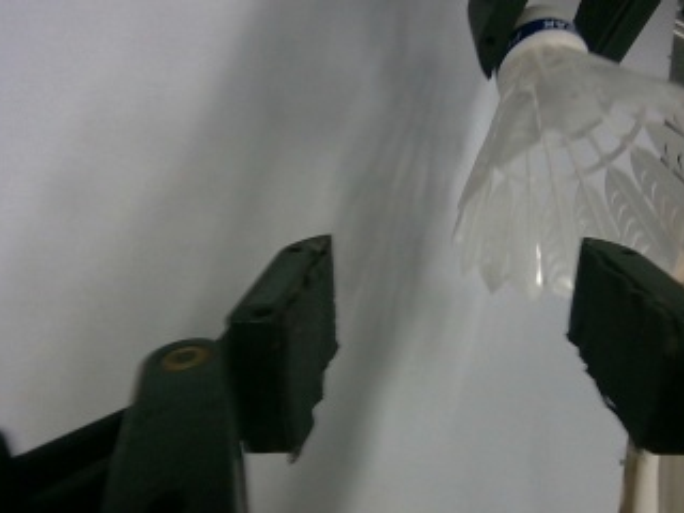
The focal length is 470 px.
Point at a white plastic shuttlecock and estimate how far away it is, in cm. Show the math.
Pixel: (620, 161)
Edges: (538, 294), (656, 80)
Size in the image = √((656 − 538)² + (294 − 80)²) = 244 px
True size ≈ 5.8 cm
Depth = focal length × true size ÷ size in the image = 470 × 5.8 ÷ 244 = 11.2 cm
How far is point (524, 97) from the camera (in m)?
0.112
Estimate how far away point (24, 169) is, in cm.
15.8
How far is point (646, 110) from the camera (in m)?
0.098
